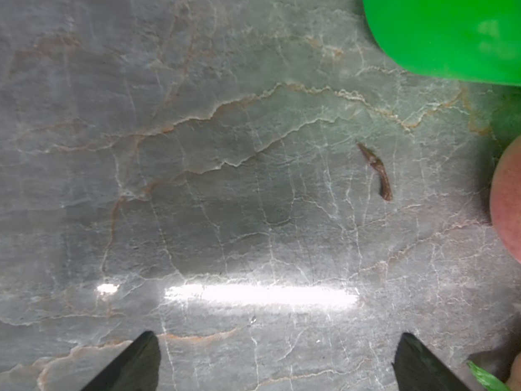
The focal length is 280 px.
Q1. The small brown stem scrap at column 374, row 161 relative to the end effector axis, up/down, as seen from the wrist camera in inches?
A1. 1.5 in up

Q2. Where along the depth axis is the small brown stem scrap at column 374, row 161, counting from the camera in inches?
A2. 5.4 in

